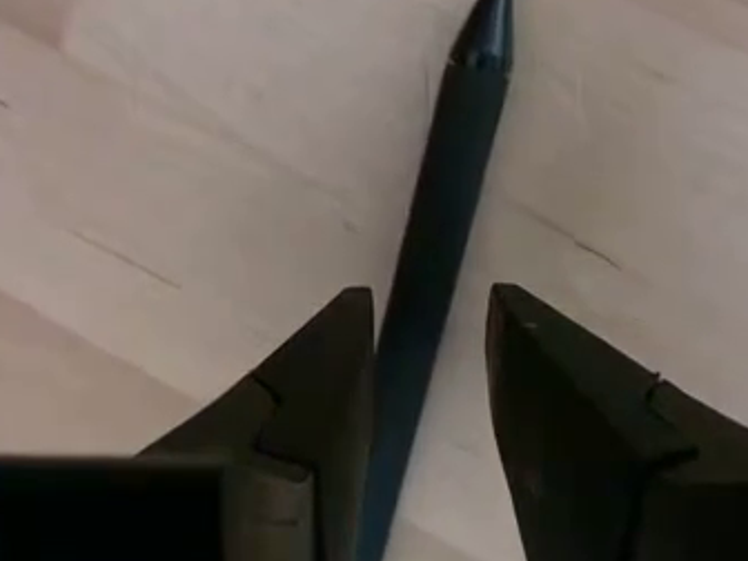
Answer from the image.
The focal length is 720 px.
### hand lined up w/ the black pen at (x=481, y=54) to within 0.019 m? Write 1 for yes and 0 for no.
0

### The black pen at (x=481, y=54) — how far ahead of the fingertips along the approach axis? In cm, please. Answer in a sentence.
Along where the gripper points, the separation between its tips and the black pen at (x=481, y=54) is 1.8 cm.

